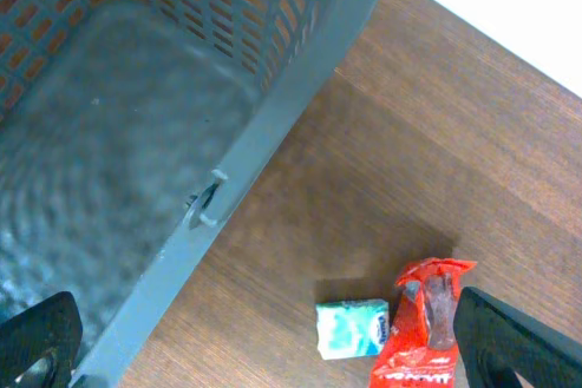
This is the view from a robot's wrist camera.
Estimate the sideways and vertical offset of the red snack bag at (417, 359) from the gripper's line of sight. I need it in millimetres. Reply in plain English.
Translate 142mm right and 248mm down.
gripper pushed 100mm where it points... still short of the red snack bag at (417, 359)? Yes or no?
Yes
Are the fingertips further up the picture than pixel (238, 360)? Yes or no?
Yes.
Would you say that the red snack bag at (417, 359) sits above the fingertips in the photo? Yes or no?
No.
